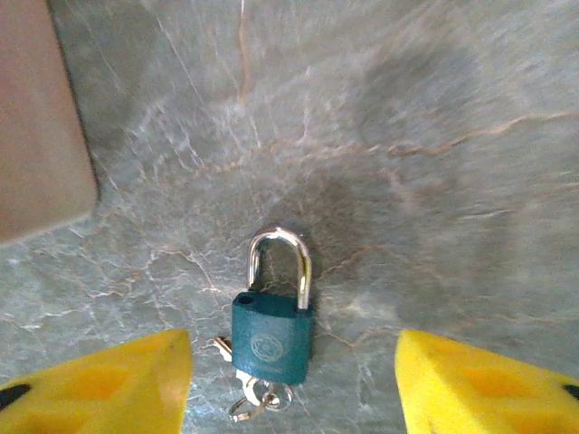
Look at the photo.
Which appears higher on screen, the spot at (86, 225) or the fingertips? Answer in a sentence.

In the frame, the spot at (86, 225) appears higher than the fingertips.

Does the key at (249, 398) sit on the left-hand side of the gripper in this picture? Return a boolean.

True

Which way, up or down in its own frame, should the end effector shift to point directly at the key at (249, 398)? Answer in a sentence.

To aim directly at the key at (249, 398), the end effector must shift, in its own frame, down.

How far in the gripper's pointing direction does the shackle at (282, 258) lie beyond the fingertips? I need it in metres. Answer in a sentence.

Counting only the direction the gripper points, the shackle at (282, 258) is ahead of the jaw tips by 0.023m.

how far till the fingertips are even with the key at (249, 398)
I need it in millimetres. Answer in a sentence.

Measured along the approach axis, the fingertips are short of the key at (249, 398) by 15mm.

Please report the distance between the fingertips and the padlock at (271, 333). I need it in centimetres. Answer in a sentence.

The padlock at (271, 333) sits 1.3cm from the gripper's fingertips.

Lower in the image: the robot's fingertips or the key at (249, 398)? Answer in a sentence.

The key at (249, 398) is lower in the image.

